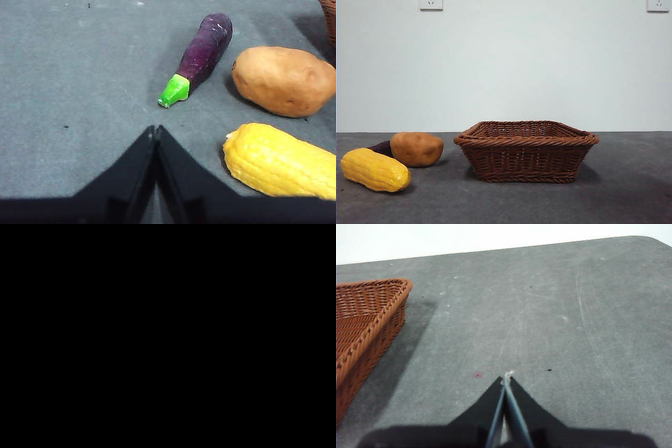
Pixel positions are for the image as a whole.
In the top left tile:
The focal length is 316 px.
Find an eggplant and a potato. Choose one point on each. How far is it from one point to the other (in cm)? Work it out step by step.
Eggplant: pixel (201, 55), depth ≈ 32.0 cm
Potato: pixel (286, 81), depth ≈ 27.1 cm
Difference across the image ≈ 7.0 cm
Depth difference = 32.0 − 27.1 = 4.9 cm
Distance = √(difference across the image² + depth difference²) = √(7.0² + 4.9²) = 8.5 cm
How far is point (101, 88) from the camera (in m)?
0.319
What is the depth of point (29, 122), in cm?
27.5
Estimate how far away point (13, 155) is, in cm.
24.6
